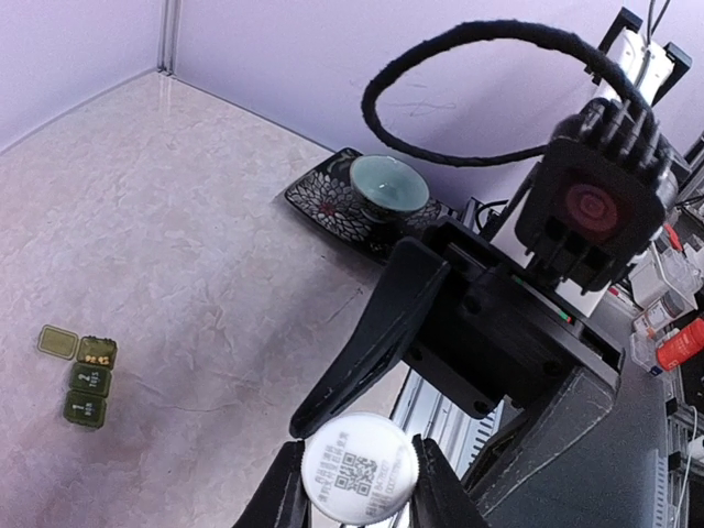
How far from the camera would you say the spot at pixel <138, 471> is? Round it. Say it as you would aloud. twenty-eight centimetres
Compute the depth of the spot at pixel <506, 465> in camera coordinates. Round it. Say it as you would aloud. nine centimetres
Can you tell me whether the spot at pixel <626, 80> or the spot at pixel <619, 426> is closer to the camera? the spot at pixel <626, 80>
What's the front-to-back distance from the spot at pixel <69, 480> to the spot at pixel <45, 111>, relative to the camera? Round it. Say it as you would aloud. twenty-six centimetres
